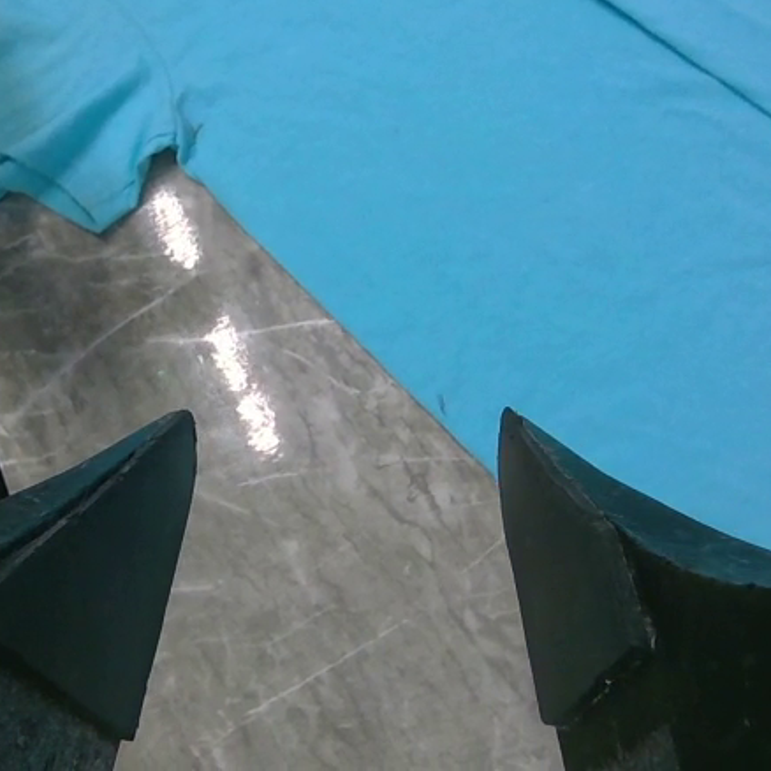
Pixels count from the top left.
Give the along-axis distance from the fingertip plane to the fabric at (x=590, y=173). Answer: 0.206 meters
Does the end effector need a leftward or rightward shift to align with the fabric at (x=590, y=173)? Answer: right
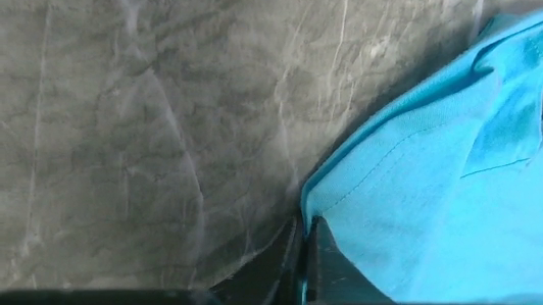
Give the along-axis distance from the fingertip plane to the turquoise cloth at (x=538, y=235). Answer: 0.069 meters
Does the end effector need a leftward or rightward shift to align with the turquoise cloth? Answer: right
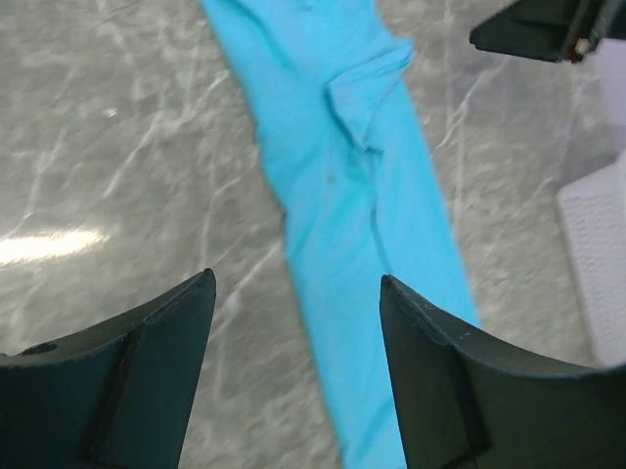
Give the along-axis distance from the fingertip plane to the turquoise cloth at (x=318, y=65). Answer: 0.291 meters
